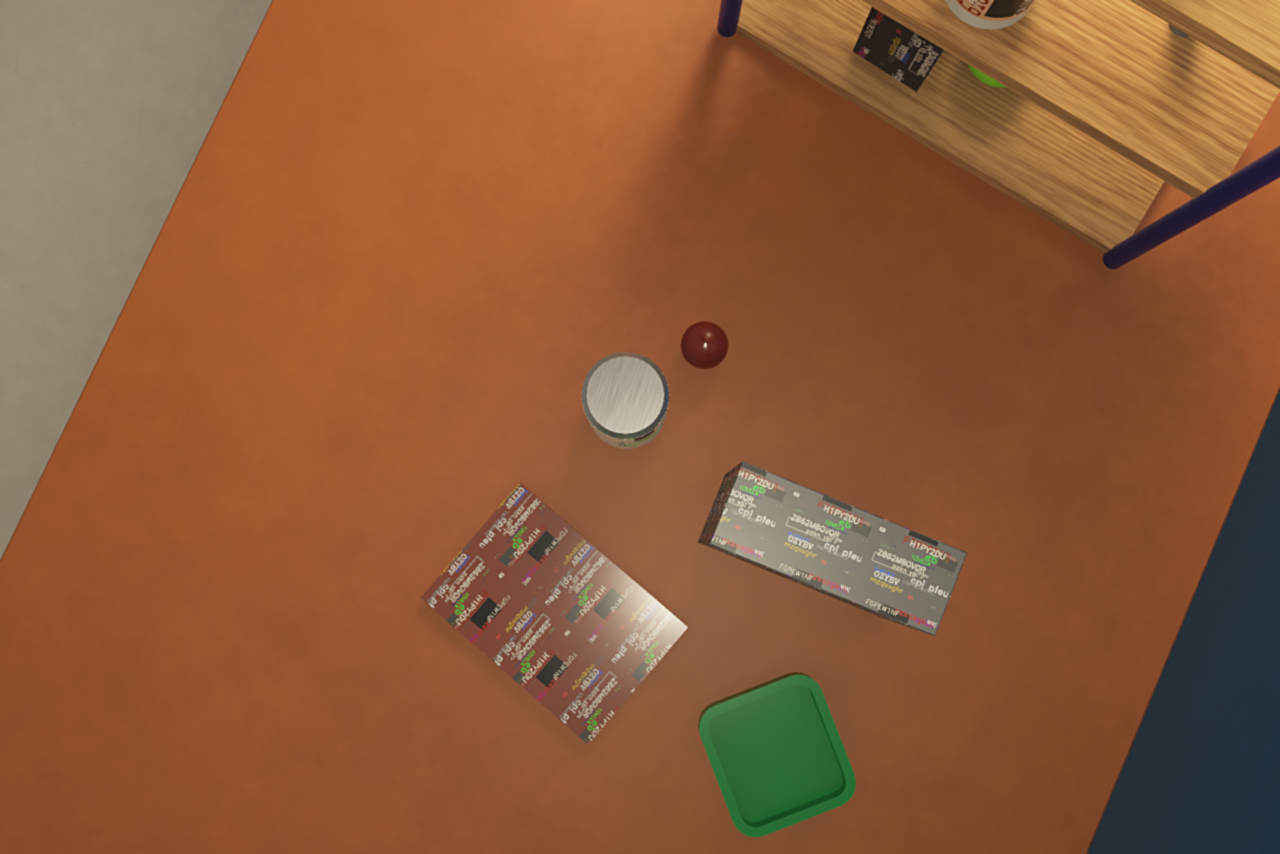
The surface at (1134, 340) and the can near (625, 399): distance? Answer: I get 44.9 cm.
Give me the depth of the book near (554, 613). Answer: The camera is 110.4 cm from the book near (554, 613).
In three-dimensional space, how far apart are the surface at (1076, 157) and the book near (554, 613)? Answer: About 57.9 cm apart.
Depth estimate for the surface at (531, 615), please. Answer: 110.4 cm.
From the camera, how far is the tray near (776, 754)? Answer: About 110.2 cm from the camera.
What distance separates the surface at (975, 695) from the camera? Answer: 110.9 cm, roughly.
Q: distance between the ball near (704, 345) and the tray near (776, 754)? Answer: Approximately 34.0 cm.
